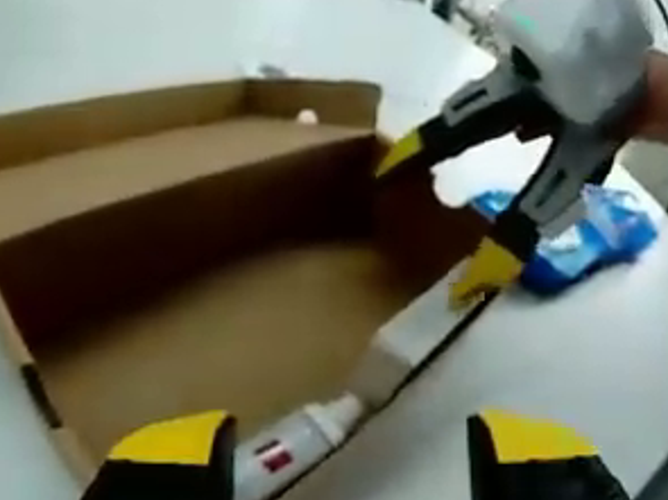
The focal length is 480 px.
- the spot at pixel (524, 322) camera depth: 39.8 cm
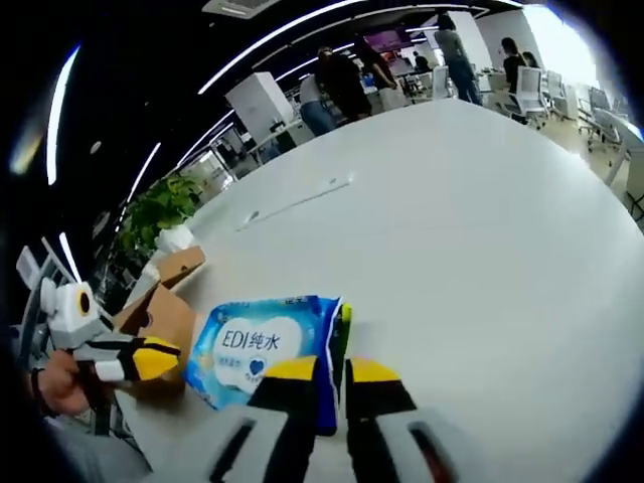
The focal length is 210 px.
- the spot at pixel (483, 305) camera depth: 13.1 cm
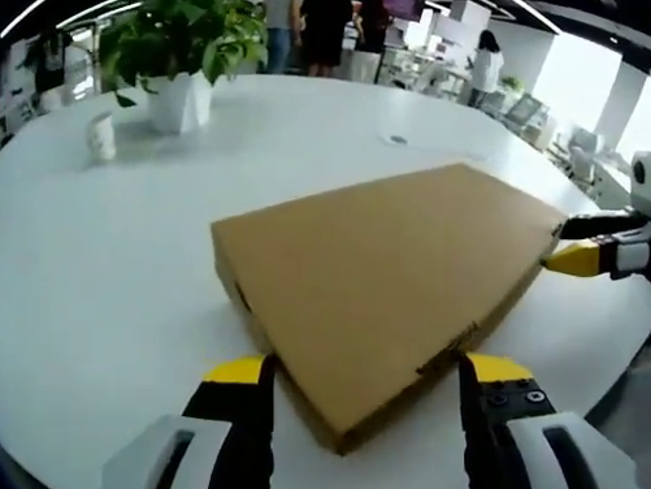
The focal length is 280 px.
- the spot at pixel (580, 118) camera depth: 291.7 cm
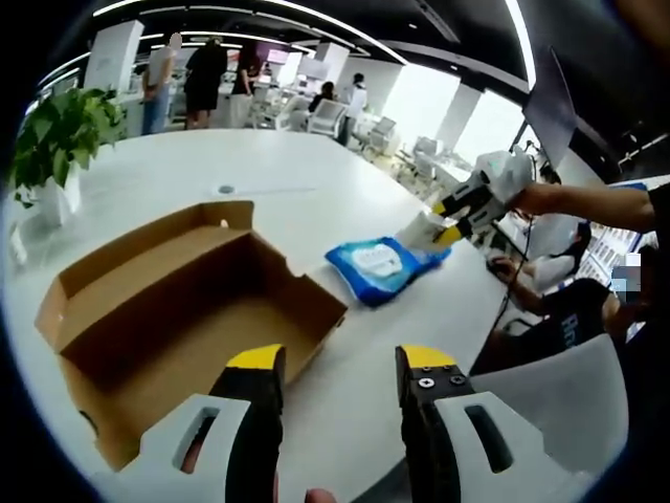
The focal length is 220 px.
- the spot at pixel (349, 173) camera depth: 78.1 cm
